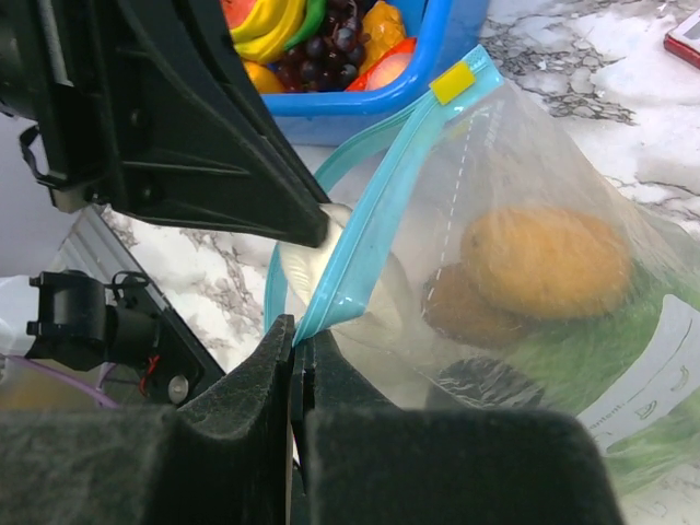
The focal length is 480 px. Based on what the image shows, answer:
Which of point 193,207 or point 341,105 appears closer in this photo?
point 193,207

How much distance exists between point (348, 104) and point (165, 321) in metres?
0.35

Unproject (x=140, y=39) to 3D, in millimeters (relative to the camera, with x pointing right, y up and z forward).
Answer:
(-66, 70, 146)

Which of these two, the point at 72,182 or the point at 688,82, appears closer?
the point at 72,182

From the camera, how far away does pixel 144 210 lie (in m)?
0.18

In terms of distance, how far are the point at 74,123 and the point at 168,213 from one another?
4.6 cm

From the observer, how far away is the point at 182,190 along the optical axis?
0.607ft

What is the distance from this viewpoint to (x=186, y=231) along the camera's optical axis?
0.57 meters

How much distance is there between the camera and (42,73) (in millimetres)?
151

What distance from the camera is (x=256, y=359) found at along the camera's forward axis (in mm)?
103

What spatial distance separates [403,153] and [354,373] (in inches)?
3.20

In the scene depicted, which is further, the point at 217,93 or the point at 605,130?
the point at 605,130

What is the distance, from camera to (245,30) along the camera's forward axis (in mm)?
438

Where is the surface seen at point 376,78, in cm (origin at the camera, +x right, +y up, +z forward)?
(2.1, 15.1, 39.0)

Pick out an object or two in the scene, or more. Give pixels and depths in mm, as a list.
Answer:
- zipper (372, 214): 140 mm

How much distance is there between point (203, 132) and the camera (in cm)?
16.9

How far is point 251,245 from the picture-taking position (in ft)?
1.68

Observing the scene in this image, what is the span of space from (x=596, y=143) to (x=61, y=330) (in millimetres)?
481
